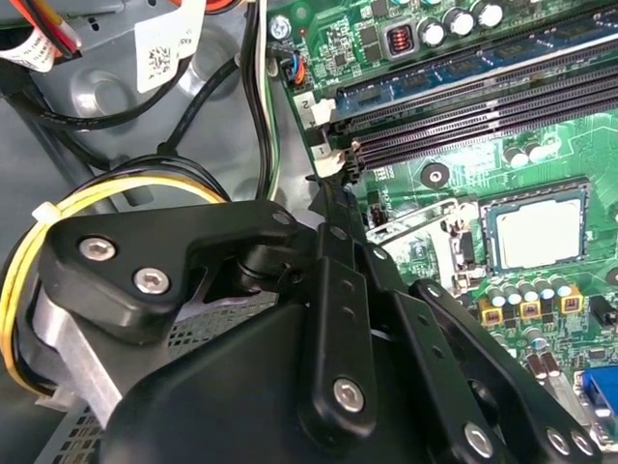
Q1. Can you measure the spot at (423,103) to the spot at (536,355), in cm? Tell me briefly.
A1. About 16 cm.

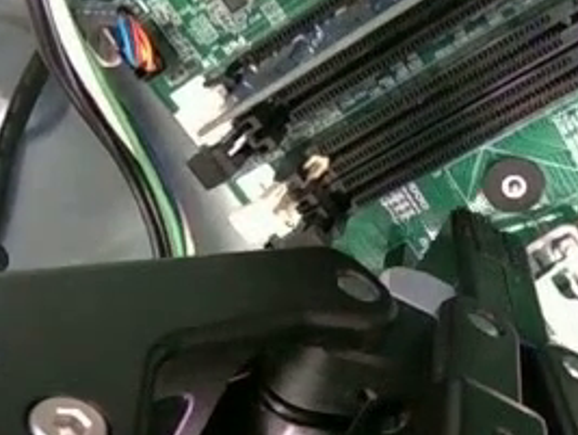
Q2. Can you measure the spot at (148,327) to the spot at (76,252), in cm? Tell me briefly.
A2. About 12 cm.

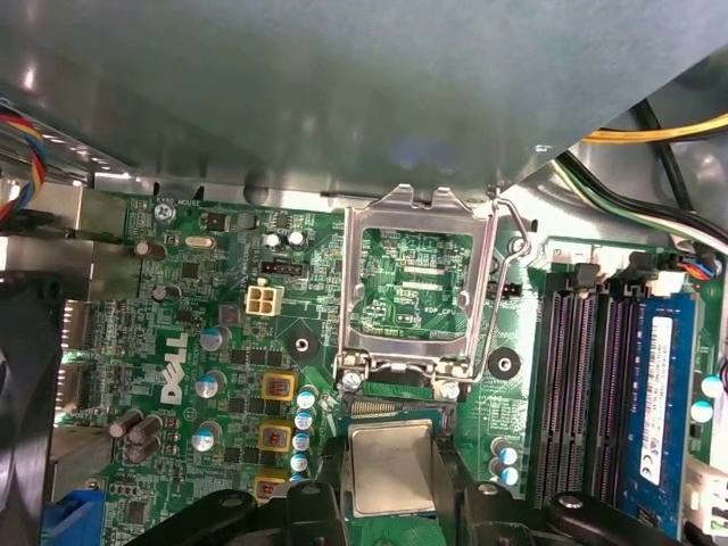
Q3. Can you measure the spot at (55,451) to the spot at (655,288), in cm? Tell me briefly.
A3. About 20 cm.

